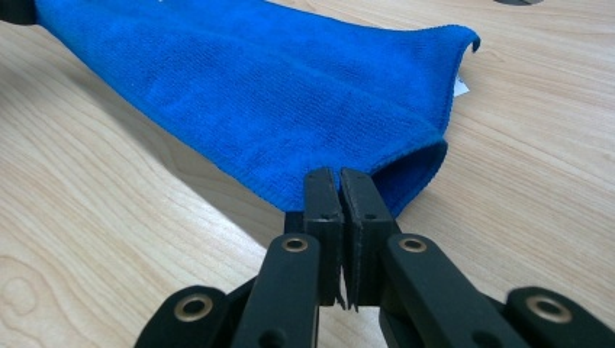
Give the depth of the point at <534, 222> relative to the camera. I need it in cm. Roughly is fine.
~15 centimeters
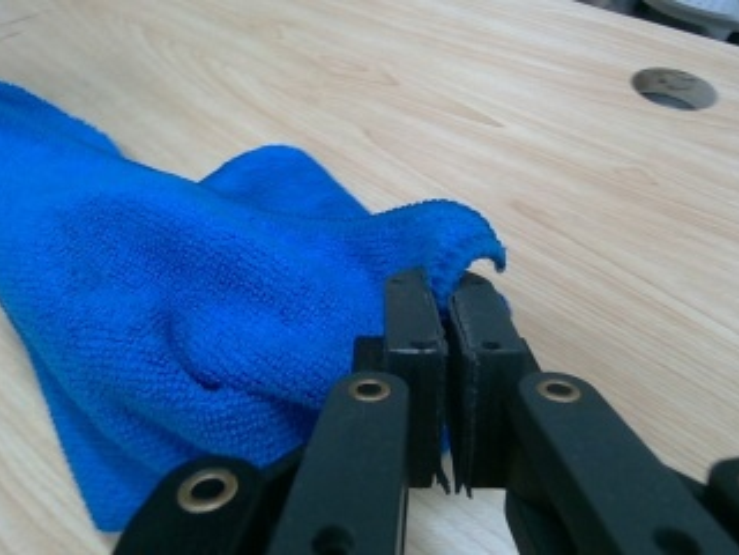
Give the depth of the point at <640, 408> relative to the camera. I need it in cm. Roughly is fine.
~17 centimeters
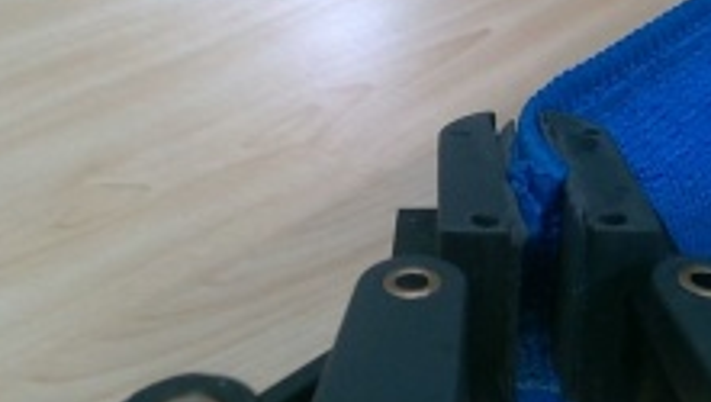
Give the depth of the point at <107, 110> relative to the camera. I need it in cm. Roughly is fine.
~29 centimeters
